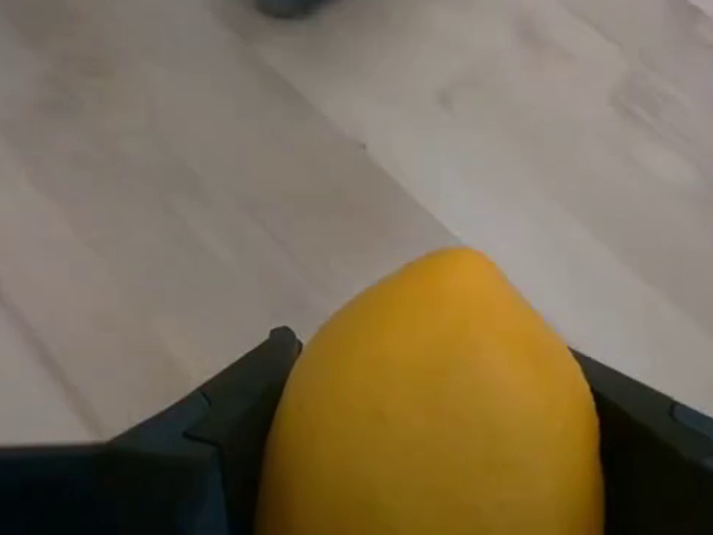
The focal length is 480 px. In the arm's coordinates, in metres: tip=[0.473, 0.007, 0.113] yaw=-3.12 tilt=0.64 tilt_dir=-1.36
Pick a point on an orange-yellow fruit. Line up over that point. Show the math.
Orange-yellow fruit: pixel (437, 401)
Spot straight below the gripper: (427, 352)
Gap right in the image ≈ 0.003 m
Gap up in the image ≈ -0.011 m
Image right, in the arm's axes = (cos(yaw), sin(yaw)) = (cos(-3.12), sin(-3.12)) = (-1.000, -0.022)
Image up, in the arm's axes = (-sin(yaw), cos(yaw)) = (0.022, -1.000)
Move = gap right × image right + gap up × image up = 0.003 × (-1.000, -0.022) + (-0.011) × (0.022, -1.000) = (-0.003, 0.011) m
New position = tip + move = (0.473, 0.007) + (-0.003, 0.011) = (0.470, 0.018) m
Length of the move = √((-0.003)² + 0.011²) = 0.011 m
Already lined up (within 0.02 m)? 0.011 < 0.02, so yes
